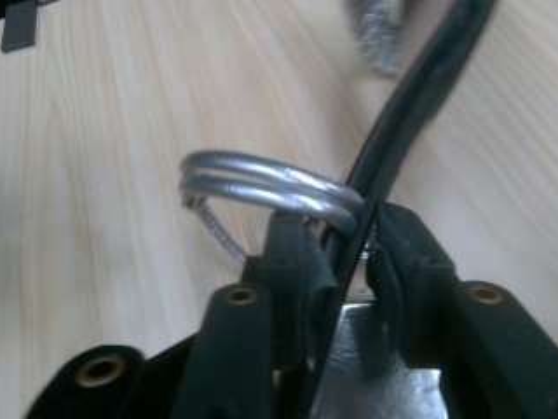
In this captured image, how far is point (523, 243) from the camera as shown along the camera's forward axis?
0.150 meters

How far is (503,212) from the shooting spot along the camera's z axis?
157mm

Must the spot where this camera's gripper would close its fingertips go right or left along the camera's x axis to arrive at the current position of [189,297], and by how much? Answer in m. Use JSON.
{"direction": "left", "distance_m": 0.056}

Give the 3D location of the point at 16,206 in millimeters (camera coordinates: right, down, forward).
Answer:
(-138, -1, 208)

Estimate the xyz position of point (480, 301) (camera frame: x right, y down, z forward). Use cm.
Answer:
(3.6, 1.6, 6.6)

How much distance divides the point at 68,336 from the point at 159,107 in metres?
0.125

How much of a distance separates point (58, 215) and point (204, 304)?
9.6 cm

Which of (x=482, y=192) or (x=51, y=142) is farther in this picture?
(x=51, y=142)

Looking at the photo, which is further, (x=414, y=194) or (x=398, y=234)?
(x=414, y=194)

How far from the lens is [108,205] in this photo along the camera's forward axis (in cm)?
19.8

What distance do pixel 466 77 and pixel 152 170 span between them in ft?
0.554

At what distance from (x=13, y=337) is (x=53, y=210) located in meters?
0.063

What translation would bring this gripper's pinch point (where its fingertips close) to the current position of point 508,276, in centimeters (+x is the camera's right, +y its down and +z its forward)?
(7.6, 2.1, 3.5)

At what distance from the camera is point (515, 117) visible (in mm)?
174

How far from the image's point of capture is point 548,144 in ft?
0.542

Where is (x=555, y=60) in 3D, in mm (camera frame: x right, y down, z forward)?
(140, -76, 182)

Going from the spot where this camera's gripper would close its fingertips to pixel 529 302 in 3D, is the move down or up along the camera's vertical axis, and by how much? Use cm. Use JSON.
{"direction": "down", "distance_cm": 3.0}

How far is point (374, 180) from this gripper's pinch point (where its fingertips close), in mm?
21

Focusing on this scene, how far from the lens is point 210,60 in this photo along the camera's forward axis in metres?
0.228

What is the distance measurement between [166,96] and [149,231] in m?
0.082

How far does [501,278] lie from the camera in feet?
0.480

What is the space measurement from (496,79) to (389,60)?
0.055m

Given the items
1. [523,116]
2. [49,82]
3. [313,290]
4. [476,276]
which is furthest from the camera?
[49,82]

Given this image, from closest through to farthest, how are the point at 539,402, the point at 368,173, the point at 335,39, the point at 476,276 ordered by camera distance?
the point at 539,402 → the point at 368,173 → the point at 476,276 → the point at 335,39

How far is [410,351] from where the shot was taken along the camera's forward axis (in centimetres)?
7.6

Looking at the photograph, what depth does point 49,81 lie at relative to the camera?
0.241m

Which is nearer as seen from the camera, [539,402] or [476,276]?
[539,402]
